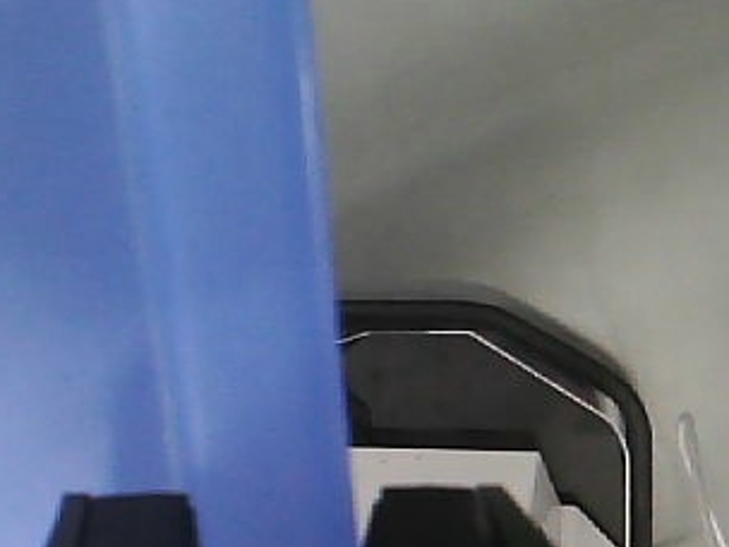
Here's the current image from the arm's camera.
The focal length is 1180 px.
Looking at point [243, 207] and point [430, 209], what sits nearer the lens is point [243, 207].
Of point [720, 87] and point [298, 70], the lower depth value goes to point [298, 70].
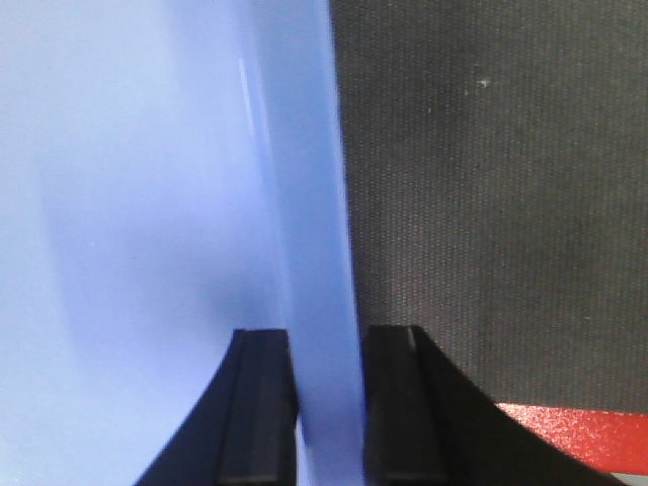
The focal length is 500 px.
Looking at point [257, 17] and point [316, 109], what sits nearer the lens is point [316, 109].
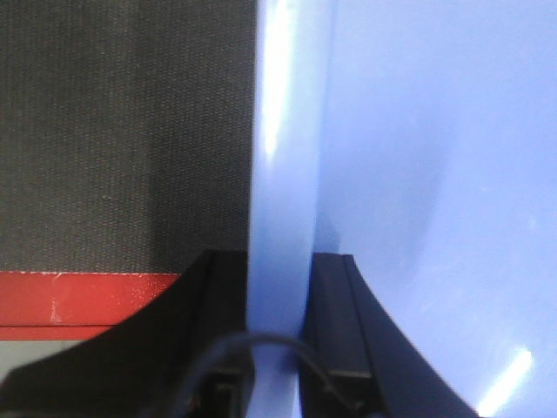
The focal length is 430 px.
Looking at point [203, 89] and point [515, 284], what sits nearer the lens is point [515, 284].
